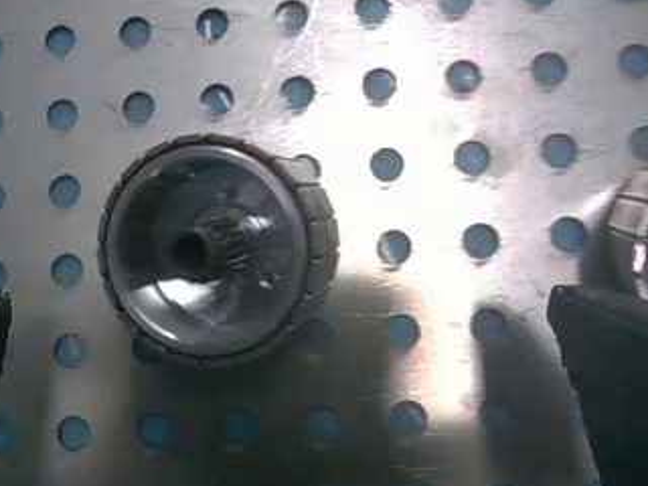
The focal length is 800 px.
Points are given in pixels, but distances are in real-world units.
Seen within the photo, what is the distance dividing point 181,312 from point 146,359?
0.87 inches

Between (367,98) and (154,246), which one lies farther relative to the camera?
(367,98)

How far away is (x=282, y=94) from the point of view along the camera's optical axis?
149mm

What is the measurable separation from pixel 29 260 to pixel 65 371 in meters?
0.022

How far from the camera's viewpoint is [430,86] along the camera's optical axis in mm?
148

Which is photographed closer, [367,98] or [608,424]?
[608,424]

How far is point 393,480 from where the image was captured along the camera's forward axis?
13.9 centimetres

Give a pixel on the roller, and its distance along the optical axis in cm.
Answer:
(217,246), 11.9 cm

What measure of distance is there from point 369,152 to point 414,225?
0.051 ft

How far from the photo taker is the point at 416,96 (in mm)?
148

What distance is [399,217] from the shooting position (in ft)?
0.476

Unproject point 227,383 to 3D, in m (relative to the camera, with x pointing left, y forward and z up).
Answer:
(0.017, 0.142, -0.025)

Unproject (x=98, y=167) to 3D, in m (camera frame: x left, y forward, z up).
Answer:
(0.043, 0.146, 0.014)

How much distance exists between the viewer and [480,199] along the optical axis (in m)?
0.145

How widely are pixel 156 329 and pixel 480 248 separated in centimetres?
5.8

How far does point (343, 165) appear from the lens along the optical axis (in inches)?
5.78

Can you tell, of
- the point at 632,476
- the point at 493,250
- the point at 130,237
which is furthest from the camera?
the point at 493,250

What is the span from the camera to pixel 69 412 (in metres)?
0.140
